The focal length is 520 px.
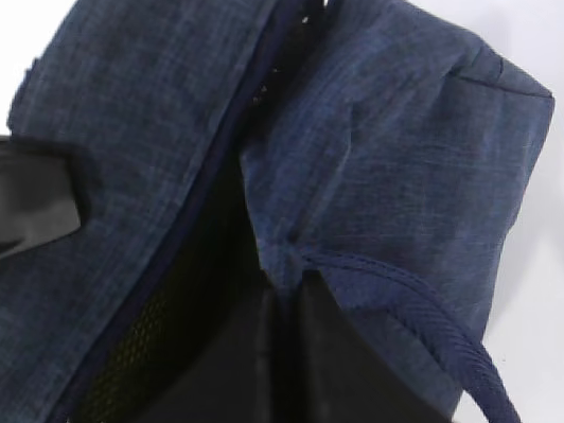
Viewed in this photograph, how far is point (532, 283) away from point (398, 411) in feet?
0.825

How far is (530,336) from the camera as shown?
28.6cm

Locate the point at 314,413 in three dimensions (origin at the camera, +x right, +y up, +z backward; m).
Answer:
(0.004, -0.027, -0.069)

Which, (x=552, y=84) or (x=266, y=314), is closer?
(x=266, y=314)

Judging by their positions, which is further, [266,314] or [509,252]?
[509,252]

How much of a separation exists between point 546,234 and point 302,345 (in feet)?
0.791

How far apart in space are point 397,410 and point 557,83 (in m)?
0.279

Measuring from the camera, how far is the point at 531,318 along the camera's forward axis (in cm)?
28.6

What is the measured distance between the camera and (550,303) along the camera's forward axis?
0.282m

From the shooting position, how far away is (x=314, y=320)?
9.4cm

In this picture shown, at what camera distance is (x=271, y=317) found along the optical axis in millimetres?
97

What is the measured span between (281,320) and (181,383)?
1.36 inches

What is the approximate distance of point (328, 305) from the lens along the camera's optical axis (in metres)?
0.099

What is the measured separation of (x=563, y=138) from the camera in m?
0.285

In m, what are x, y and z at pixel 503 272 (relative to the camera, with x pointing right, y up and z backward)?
(0.124, -0.035, -0.294)

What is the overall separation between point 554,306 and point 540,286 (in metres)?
0.012

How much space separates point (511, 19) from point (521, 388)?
209mm

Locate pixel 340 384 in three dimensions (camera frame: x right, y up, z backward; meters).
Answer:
(0.008, -0.025, -0.075)

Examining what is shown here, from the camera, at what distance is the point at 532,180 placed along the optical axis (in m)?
0.290

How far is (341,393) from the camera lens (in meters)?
0.073
